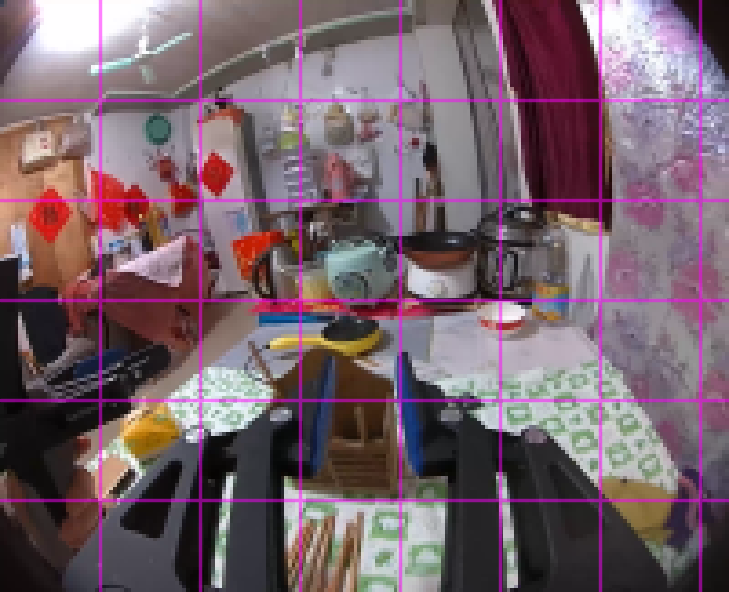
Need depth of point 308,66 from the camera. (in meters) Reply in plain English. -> 1.90 meters.
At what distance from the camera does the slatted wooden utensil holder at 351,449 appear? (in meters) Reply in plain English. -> Roughly 0.26 meters.
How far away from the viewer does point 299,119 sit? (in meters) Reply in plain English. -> Looks like 2.14 meters.
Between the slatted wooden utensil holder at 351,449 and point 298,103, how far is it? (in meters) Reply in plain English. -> Estimated: 2.67 meters.
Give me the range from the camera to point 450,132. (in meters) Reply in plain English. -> Around 1.83 meters.
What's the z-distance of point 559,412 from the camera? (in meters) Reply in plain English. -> Somewhere near 0.34 meters.
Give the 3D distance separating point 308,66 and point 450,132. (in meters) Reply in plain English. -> 1.43 meters
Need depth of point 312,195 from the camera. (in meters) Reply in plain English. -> Somewhere near 2.09 meters.
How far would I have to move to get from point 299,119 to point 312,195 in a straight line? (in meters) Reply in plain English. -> It comes to 0.82 meters.
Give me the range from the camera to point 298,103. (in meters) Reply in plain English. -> Depth: 2.07 meters.
